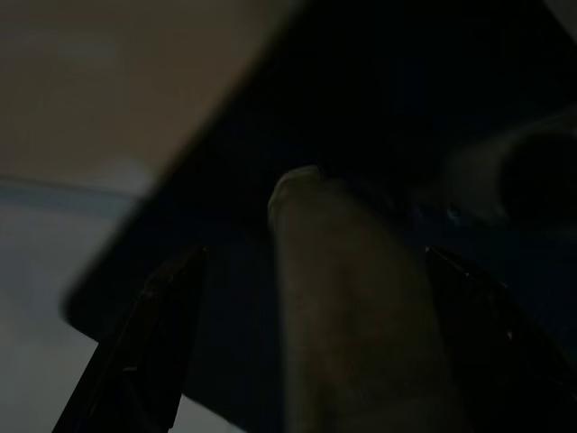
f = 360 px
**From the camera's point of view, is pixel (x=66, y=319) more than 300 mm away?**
yes

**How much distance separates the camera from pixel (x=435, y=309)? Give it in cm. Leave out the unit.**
11

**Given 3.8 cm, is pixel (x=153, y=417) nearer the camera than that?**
no

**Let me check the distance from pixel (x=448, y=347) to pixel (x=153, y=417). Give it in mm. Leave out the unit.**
71

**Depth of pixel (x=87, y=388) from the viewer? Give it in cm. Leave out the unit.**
6

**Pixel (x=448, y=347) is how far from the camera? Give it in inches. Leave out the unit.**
4

